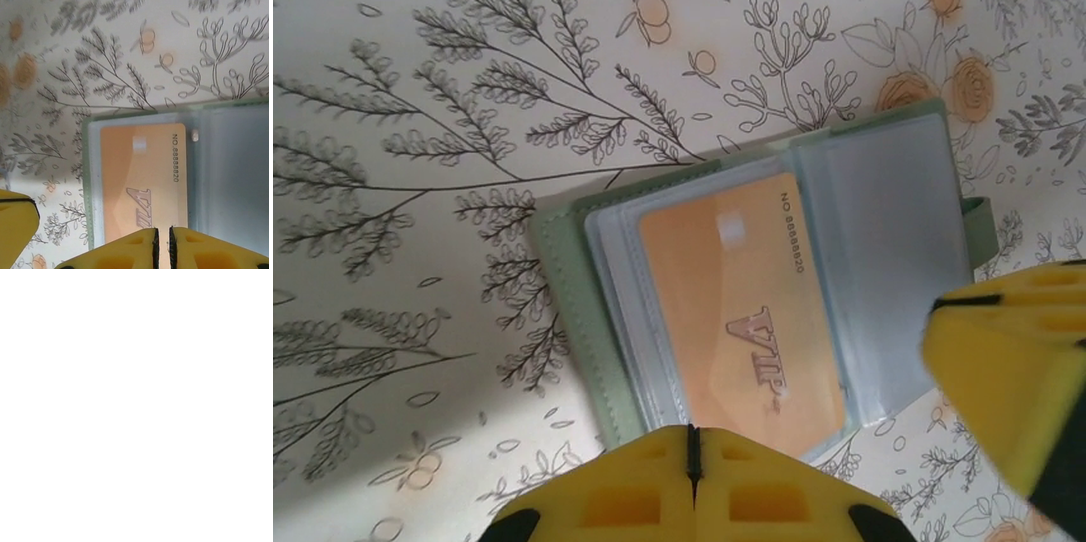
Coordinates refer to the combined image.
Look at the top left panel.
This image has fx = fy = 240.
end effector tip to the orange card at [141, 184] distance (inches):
1.8
